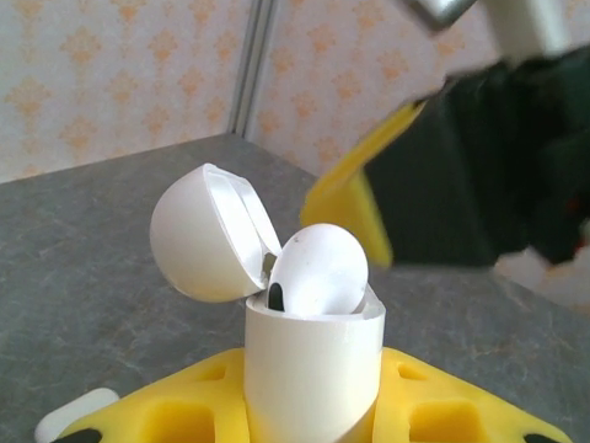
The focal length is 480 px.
Prompt: How far is the white charging case near (312, 377) from me, looking through this camera? In meters, please. Roughly is fine. Answer in JSON.
Response: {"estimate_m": 0.06}

Prompt: what depth is point (43, 415) at
In meters, please. Roughly is fine. Answer in JSON.
Response: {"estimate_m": 0.37}

Prompt: Please determine how far apart the white charging case near (312, 377) and point (92, 185) are. In meters, please. Roughly is fine. Answer in JSON.
Response: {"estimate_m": 0.65}

Prompt: Check: point (92, 185) nearer than 0.32 metres to camera? Answer in JSON.
Response: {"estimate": false}

Prompt: Relative to the camera, is point (385, 83) nearer than point (579, 39)? Answer in JSON.
Response: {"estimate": false}

Prompt: How far off is point (334, 235) from whoever took this picture? In meters, please. Roughly is fine. Answer in JSON.
Response: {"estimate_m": 0.07}

Prompt: Is point (513, 33) in excess of 0.11 metres from the lens? Answer in JSON.
Response: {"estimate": true}

Prompt: Give me the direct distance from point (43, 415) to point (334, 235). In meters, please. Roughly is fine. Answer in JSON.
Response: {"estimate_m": 0.38}

